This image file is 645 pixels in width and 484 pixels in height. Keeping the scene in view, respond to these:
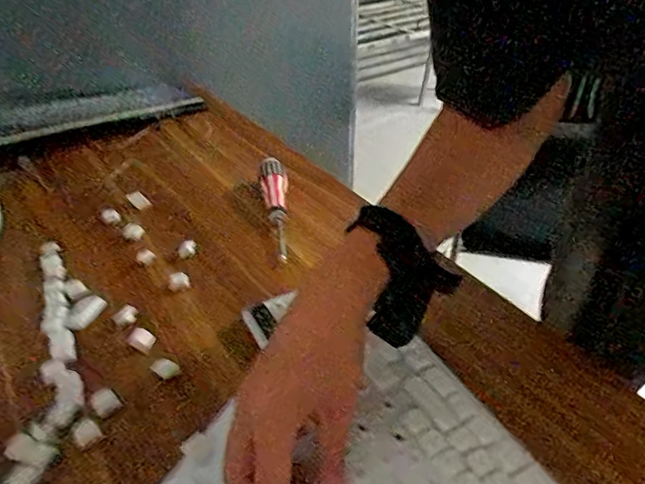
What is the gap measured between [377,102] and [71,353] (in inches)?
102.61

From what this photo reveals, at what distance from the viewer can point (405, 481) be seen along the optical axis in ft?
1.070

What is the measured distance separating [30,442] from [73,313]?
0.141m

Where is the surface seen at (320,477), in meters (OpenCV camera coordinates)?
(-0.002, 0.157, 0.325)

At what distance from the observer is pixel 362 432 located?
1.154 feet

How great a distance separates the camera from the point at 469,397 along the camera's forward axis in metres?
0.376

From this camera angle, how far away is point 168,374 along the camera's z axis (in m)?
0.411

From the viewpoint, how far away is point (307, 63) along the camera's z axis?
0.770 metres

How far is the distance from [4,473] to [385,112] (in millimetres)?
2702

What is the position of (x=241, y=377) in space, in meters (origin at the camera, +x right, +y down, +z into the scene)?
(-0.067, 0.112, 0.402)

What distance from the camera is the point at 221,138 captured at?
845mm

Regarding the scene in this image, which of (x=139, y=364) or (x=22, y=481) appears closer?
(x=22, y=481)

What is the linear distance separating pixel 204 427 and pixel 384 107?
104.34 inches

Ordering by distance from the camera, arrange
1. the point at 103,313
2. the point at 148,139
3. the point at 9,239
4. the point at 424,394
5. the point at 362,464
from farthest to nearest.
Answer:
the point at 148,139 → the point at 9,239 → the point at 103,313 → the point at 424,394 → the point at 362,464

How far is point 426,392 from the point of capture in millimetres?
381

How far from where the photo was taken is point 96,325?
1.508ft

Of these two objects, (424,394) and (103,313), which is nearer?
(424,394)

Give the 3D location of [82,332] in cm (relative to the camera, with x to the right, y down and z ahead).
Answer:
(-22.3, 8.4, 45.1)

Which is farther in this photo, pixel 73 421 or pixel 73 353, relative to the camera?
pixel 73 353

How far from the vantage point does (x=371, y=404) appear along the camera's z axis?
14.52 inches

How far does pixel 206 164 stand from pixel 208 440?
0.575 m

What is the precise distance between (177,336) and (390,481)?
23.8 centimetres

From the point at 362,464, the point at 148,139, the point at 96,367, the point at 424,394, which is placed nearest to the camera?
the point at 362,464
